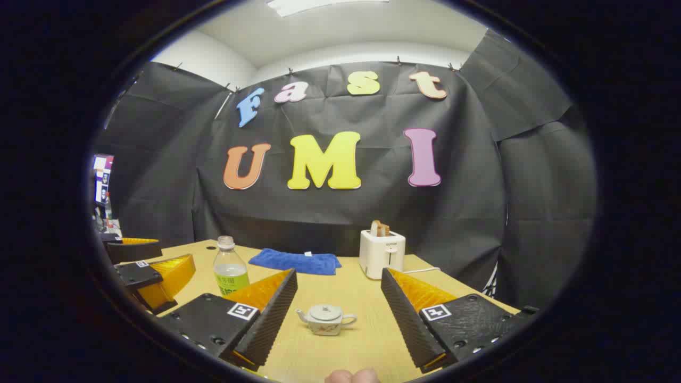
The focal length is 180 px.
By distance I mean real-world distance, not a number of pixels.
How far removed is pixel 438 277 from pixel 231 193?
112.1 cm

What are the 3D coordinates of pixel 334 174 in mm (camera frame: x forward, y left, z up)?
(798, 37, 118)

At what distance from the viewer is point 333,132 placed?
83.0cm

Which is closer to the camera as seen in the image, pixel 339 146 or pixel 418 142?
pixel 418 142

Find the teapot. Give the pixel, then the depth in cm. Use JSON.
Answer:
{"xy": [325, 320], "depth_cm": 20.7}

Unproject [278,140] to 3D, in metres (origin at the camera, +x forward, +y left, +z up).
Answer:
(0.873, 0.368, 0.359)

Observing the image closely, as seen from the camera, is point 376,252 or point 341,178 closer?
point 376,252

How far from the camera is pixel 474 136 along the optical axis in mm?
637

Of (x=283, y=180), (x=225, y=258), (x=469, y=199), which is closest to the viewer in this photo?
(x=225, y=258)

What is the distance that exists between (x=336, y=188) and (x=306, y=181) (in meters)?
0.16

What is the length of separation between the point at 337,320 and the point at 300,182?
0.71 m

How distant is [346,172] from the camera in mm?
792

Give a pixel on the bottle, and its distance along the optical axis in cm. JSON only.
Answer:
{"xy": [229, 267], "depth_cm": 21.1}

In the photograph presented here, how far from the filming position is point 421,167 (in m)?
0.70

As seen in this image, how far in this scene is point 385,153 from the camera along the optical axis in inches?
30.09

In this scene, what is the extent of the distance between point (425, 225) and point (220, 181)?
1.21 metres

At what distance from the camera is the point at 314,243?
2.547 ft

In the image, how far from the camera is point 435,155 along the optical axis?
27.14 inches

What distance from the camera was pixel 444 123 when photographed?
68.9 centimetres
